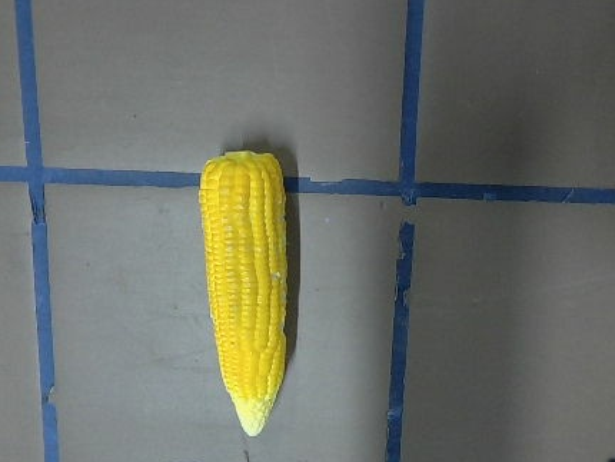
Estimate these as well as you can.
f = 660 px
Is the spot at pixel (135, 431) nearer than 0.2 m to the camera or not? nope
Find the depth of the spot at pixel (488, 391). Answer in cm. approximately 44.7 cm
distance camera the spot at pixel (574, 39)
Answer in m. approximately 0.397 m
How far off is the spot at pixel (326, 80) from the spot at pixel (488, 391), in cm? approximately 23.4 cm
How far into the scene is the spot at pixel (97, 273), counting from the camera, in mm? approximately 448 mm
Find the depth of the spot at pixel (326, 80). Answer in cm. approximately 41.2 cm
